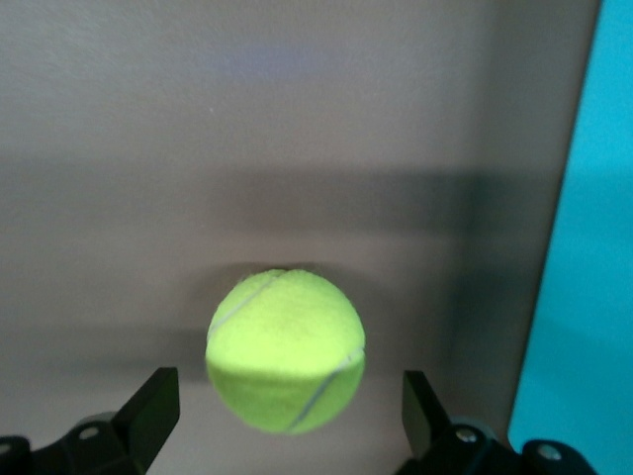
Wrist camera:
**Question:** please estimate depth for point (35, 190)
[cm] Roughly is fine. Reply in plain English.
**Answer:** The z-distance from the camera to point (35, 190) is 16 cm.

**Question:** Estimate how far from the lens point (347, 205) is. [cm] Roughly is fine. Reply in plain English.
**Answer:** Along the camera's viewing axis, point (347, 205) is 18 cm out.

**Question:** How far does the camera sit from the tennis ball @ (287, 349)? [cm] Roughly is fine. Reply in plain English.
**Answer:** The tennis ball @ (287, 349) sits 15 cm from the camera.

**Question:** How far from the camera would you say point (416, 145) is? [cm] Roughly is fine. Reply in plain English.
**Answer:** Along the camera's viewing axis, point (416, 145) is 18 cm out.

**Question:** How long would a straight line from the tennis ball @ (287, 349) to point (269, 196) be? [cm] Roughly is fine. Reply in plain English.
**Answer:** The straight-line distance between the tennis ball @ (287, 349) and point (269, 196) is 7 cm.

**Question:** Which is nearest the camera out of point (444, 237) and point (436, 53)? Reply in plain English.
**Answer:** In the depth comparison of point (444, 237) and point (436, 53), the closer one is point (436, 53).

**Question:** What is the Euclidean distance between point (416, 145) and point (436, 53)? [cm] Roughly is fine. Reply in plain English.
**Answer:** Taking depth into account, point (416, 145) and point (436, 53) are 4 cm apart.

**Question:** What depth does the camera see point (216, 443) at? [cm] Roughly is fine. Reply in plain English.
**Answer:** The distance between the lens and point (216, 443) is 21 cm.

